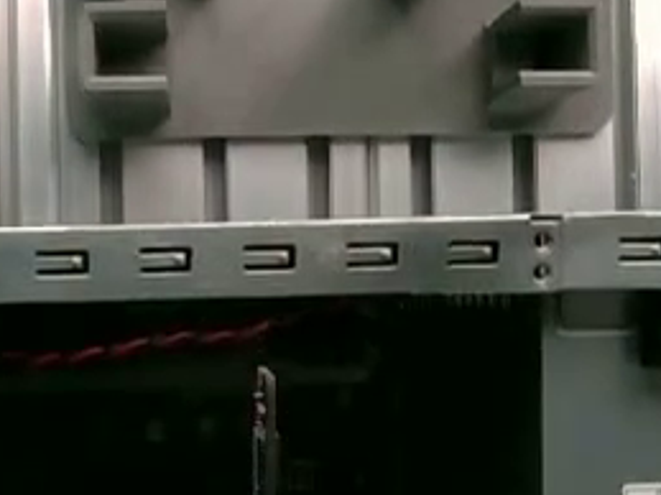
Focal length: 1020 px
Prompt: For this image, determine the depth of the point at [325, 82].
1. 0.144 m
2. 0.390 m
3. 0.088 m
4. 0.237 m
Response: 2

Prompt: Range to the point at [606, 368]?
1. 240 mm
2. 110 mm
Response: 1

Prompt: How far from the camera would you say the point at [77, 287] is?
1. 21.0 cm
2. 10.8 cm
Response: 1

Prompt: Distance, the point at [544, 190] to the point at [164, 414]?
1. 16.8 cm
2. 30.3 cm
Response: 1

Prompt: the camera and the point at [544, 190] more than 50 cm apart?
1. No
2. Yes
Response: 1

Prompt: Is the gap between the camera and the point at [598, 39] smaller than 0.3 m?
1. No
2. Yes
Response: 1

